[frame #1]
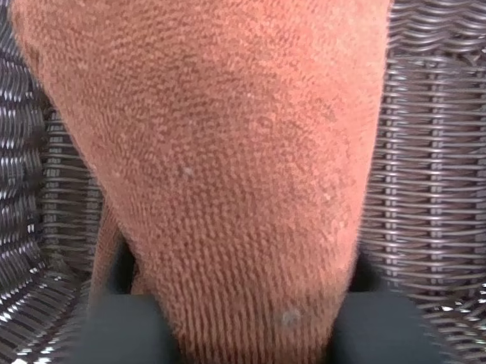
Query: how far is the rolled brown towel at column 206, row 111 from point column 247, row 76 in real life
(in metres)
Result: 0.008
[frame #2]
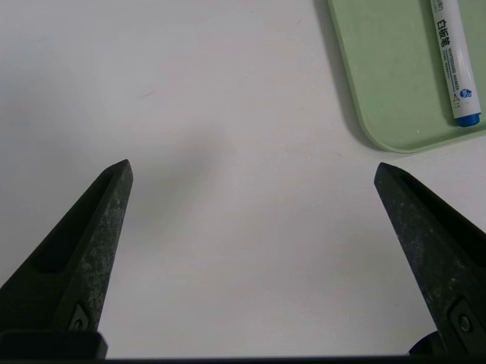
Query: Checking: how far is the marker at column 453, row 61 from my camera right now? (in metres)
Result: 0.240
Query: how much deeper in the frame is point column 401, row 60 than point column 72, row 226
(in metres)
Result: 0.166
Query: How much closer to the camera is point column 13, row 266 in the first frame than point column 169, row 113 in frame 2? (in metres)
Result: 0.075
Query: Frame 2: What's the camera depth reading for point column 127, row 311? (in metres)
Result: 0.249
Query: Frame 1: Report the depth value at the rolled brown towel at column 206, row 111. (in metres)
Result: 0.060
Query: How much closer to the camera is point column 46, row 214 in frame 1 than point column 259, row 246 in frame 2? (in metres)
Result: 0.057
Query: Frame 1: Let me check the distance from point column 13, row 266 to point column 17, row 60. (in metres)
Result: 0.094
